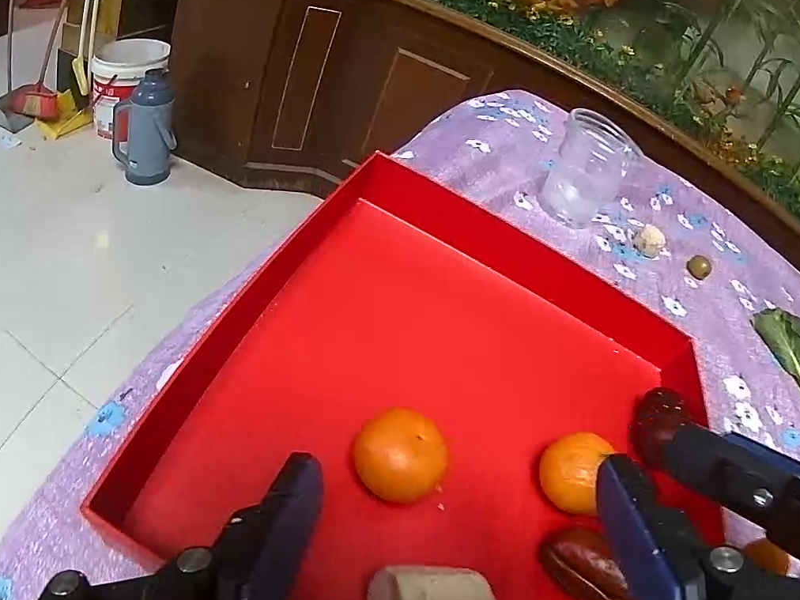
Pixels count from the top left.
The estimated width of the orange at (398,450) is 32 mm.
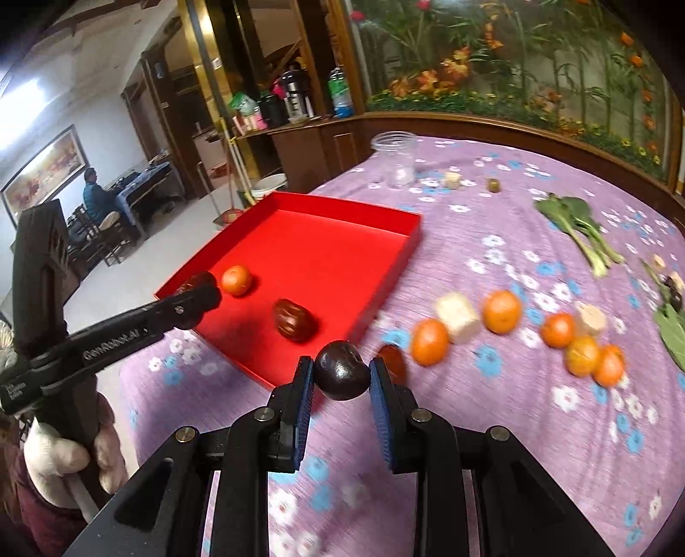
The estimated width of the brown date at (296,324) is 40 mm.
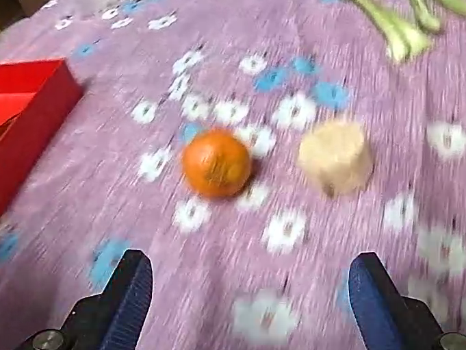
The estimated width of the beige round chunk at (336,157) is 31 mm.
